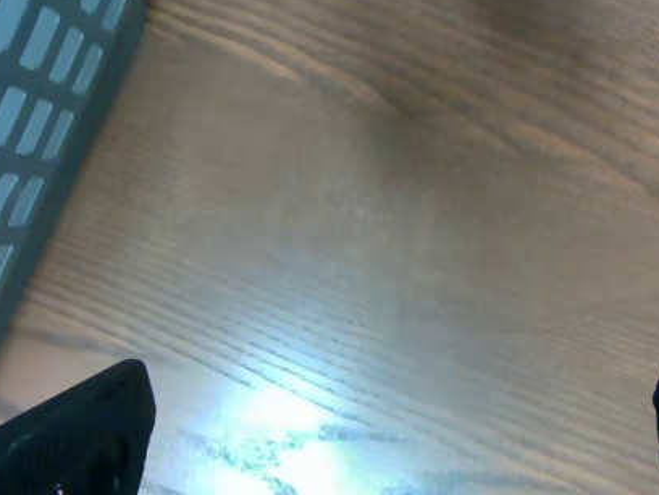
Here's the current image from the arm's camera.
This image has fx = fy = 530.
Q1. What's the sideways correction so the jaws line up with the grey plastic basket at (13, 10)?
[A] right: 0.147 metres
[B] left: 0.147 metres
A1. B

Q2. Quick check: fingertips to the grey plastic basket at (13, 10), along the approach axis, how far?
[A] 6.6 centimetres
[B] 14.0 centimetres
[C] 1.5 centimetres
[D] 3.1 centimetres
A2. B

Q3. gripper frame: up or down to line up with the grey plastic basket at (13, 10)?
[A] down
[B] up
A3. B

